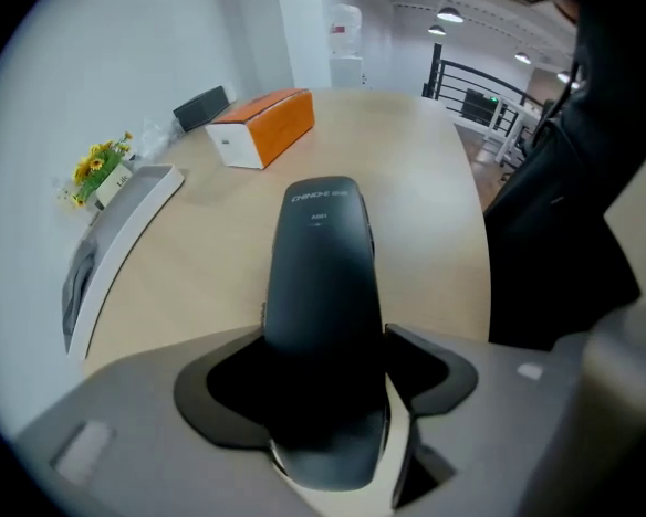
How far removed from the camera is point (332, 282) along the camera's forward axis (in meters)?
0.091

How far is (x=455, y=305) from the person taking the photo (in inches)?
4.28

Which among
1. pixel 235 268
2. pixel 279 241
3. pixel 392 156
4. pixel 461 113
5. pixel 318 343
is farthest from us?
pixel 461 113

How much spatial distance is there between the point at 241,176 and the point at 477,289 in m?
0.302

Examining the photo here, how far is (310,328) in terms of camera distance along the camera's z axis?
8.4 centimetres

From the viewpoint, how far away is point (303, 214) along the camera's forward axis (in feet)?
0.342

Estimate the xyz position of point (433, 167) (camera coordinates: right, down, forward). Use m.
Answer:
(0.149, -0.123, 0.181)

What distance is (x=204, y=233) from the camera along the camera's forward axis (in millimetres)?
168

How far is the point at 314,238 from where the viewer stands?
0.099m

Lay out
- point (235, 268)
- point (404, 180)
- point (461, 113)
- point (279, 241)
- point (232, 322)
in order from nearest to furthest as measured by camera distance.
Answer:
point (279, 241), point (232, 322), point (235, 268), point (404, 180), point (461, 113)

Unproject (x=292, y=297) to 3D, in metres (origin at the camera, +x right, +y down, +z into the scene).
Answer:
(-0.017, 0.022, 0.091)

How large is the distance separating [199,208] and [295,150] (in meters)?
0.159

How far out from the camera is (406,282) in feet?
0.403

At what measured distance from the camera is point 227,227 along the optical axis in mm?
169

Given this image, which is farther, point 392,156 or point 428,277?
point 392,156

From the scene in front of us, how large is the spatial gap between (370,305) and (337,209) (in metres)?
0.063

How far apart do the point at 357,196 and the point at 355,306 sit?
0.244 ft

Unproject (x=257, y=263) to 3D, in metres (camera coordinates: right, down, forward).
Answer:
(-0.059, 0.005, 0.145)

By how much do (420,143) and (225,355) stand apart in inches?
13.52

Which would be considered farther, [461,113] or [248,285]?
[461,113]

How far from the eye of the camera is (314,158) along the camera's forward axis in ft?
0.680

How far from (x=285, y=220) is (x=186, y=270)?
134mm

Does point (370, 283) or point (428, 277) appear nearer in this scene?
point (370, 283)
